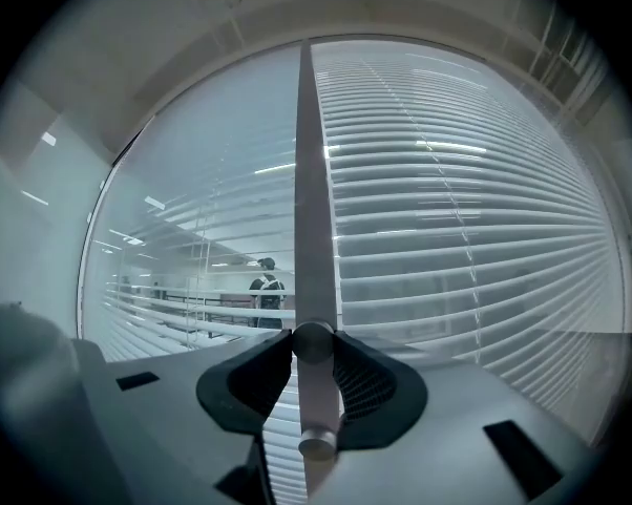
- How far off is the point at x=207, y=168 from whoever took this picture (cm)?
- 21.7 cm
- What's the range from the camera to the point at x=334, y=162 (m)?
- 0.168 m
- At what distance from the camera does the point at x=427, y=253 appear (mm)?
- 131 mm
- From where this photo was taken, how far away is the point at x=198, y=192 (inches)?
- 8.3 in
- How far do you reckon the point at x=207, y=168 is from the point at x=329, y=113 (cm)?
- 21.4 cm
